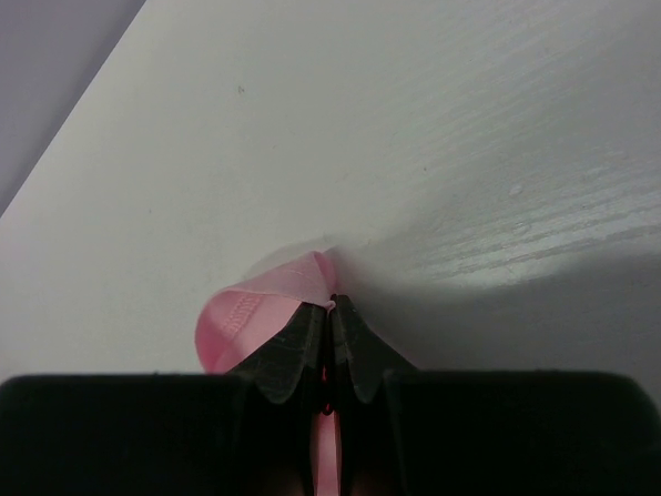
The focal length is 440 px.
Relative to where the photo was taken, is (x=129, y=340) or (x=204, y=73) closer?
(x=204, y=73)

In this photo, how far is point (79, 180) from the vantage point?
31.2 cm

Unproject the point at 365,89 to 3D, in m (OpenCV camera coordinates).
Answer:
(0.011, -0.052, 0.141)

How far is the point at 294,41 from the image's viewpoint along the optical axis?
6.37 inches

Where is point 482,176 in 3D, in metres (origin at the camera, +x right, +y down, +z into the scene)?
(0.041, -0.019, 0.117)

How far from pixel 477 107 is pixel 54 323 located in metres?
0.382

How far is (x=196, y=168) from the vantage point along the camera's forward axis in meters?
0.209

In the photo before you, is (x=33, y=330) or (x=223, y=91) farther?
(x=33, y=330)

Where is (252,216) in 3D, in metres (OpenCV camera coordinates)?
(-0.033, -0.013, 0.183)

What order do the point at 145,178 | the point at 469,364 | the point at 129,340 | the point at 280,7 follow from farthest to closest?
the point at 129,340 → the point at 145,178 → the point at 280,7 → the point at 469,364

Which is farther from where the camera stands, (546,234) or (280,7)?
(280,7)

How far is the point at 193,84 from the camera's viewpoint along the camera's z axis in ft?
0.681

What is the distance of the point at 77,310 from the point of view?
32.7 centimetres

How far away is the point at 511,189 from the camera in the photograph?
112 mm

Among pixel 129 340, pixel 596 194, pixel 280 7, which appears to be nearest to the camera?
pixel 596 194

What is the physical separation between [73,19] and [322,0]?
0.188m

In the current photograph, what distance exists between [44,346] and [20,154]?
0.172 m

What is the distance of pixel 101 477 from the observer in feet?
0.095

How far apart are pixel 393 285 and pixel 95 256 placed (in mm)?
241

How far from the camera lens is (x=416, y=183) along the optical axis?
0.427 feet

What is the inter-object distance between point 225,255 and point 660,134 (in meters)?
0.160

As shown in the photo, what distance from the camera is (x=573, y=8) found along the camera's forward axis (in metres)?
0.100

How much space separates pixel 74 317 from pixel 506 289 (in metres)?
0.327
